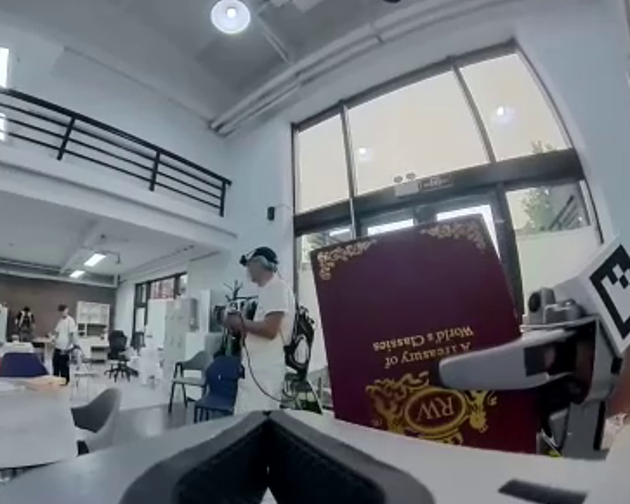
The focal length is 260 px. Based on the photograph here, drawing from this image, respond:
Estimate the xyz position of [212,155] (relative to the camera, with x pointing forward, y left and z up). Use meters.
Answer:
(4.374, 1.766, 1.774)

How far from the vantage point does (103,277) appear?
5.710 meters

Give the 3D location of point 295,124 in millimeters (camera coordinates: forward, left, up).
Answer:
(4405, 271, 2219)

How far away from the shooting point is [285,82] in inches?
152.83

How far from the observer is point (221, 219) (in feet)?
12.856

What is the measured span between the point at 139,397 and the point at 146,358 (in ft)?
4.468

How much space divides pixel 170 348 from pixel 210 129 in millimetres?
4046

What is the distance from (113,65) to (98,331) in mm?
6640

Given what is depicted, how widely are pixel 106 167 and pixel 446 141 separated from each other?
4280mm

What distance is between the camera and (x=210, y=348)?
3328 mm

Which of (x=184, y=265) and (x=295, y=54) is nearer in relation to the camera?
(x=295, y=54)

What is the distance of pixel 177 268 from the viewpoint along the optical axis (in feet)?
17.252

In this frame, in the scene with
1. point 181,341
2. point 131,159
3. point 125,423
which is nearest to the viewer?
point 125,423

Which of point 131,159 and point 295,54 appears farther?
point 295,54

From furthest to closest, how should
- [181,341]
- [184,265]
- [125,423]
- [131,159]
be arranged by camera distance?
[184,265]
[181,341]
[131,159]
[125,423]

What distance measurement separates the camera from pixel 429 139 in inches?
125.71

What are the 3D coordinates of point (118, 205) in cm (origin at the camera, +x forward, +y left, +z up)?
(261.5, 231.9, 62.5)

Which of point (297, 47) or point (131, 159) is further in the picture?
point (297, 47)

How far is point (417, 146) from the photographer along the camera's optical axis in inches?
128.48

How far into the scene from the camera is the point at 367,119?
375.1 cm

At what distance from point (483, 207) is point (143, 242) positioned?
5.040 metres

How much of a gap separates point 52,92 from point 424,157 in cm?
481.8

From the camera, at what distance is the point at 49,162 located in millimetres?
1883
